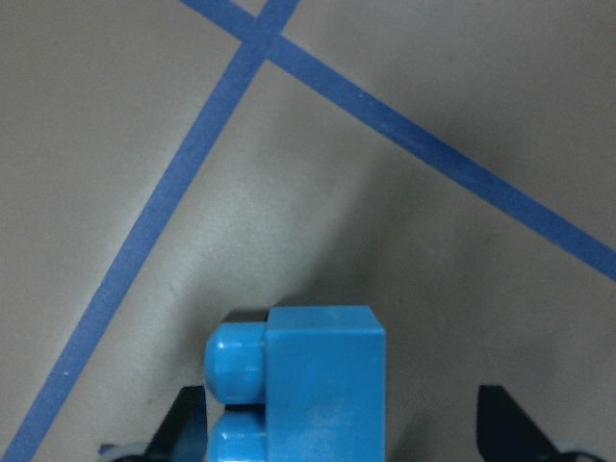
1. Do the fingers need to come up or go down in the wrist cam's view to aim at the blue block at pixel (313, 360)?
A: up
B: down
A
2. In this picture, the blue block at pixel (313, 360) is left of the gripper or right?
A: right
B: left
B
